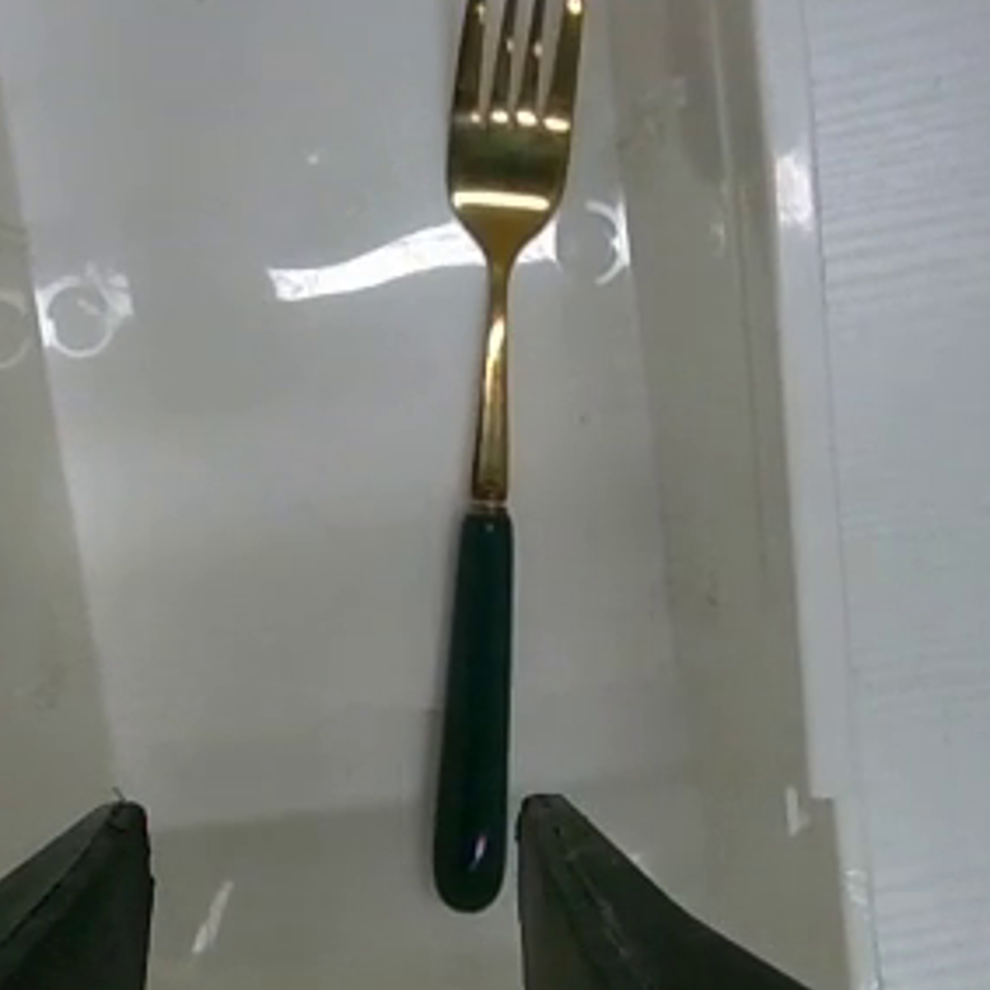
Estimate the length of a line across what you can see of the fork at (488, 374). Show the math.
Physical span ≈ 17.6 cm
Endpoints: (440, 895), (521, 24)
Span in the image = sqrt((521 - 440)^2 + (895 - 24)^2) = 875 px
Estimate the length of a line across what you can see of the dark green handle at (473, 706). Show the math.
Physical span ≈ 8.4 cm
Endpoints: (468, 911), (479, 512)
Span in the image = sqrt((479 - 468)^2 + (911 - 512)^2) = 399 px
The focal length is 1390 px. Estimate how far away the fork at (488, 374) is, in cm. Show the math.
Distance from the camera = focal length * physical span / span in the image = 1390 * 17.6 / 875 = 28.0 cm
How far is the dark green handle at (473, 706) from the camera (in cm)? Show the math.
Distance from the camera = focal length * physical span / span in the image = 1390 * 8.4 / 399 = 29.3 cm
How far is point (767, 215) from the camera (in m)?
0.192
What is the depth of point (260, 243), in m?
0.276
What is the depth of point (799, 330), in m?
0.194
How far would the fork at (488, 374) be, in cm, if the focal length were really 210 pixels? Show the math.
Distance from the camera = focal length * physical span / span in the image = 210 * 17.6 / 875 = 4.2 cm
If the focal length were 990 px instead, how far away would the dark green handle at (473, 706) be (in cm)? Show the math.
Distance from the camera = focal length * physical span / span in the image = 990 * 8.4 / 399 = 20.8 cm
